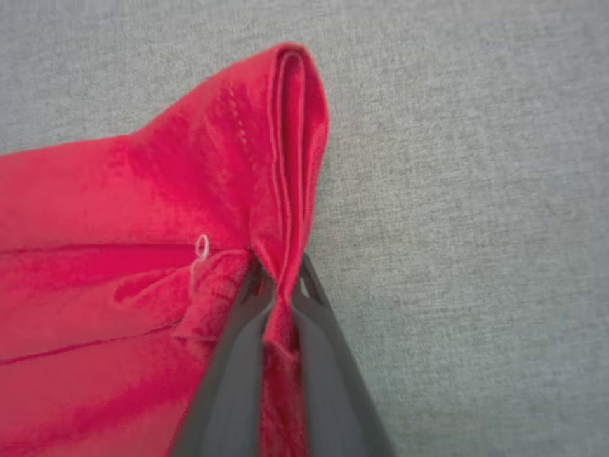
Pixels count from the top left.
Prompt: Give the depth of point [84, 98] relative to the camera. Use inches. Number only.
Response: 4.9

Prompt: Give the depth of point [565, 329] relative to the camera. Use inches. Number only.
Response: 4.4

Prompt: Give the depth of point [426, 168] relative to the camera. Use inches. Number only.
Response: 4.6

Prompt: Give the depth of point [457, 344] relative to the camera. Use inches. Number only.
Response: 4.4

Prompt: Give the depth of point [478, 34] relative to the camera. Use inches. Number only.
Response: 4.9

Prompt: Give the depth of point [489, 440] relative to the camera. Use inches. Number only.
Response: 4.4

